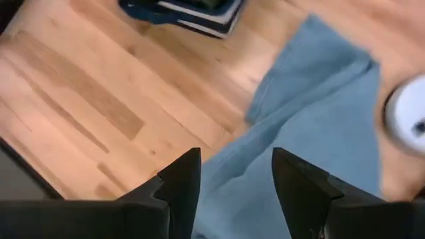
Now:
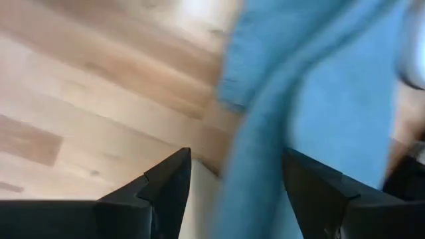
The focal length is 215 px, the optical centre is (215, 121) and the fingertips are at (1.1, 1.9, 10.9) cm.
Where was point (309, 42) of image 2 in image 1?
[310, 91]
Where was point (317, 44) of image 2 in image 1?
[313, 93]
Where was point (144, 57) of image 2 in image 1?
[208, 86]
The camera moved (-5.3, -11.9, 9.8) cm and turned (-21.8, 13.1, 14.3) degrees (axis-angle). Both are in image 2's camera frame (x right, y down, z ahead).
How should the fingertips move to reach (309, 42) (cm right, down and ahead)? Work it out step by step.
In image 1: (310, 91)
Lens distortion: small
With the camera's turn undone = (310, 91) rotated by (21.8, -13.1, -14.3) degrees = (244, -15)
Disparity in x = 244 - 309 = -65 px
Pixels from centre = 244 - 215 = 29 px
Depth = (focal length · move right - pixels from centre · move ahead) / disparity = (215 · (-5.3) - 29 · 9.8) / (-65) = (-1139.5 - 284.2) / (-65) = -1423.7 / (-65) = 21.9 cm
Right of the camera = (x - centre x) · depth / focal length = (309 - 215) · 21.9 / 215 = 9.6 cm
Down from the camera = (y - centre y) · depth / focal length = (42 - 121) · 21.9 / 215 = -8.0 cm
From the fingertips = (right, down, depth) - fingertips = (9.6, -8.0, 21.9) - (1.1, 1.9, 10.9) = (8.5, -9.9, 11.0) cm
Between the fingers? no
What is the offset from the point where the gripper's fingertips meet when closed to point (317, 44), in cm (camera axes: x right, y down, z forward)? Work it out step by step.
In image 1: (313, 93)
Lens distortion: small
With the camera's turn undone = (313, 93) rotated by (21.8, -13.1, -14.3) degrees = (247, -13)
Disparity in x = 247 - 317 = -70 px
Pixels from centre = 247 - 215 = 32 px
Depth = (focal length · move right - pixels from centre · move ahead) / disparity = (215 · (-5.3) - 32 · 9.8) / (-70) = (-1139.5 - 313.6) / (-70) = -1453.1 / (-70) = 20.8 cm
Right of the camera ≈ 10.0 cm
Down from the camera ≈ -7.5 cm
From the fingertips = (right, down, depth) - fingertips = (10.0, -7.5, 20.8) - (1.1, 1.9, 10.9) = (8.9, -9.4, 9.9) cm
Between the fingers? no
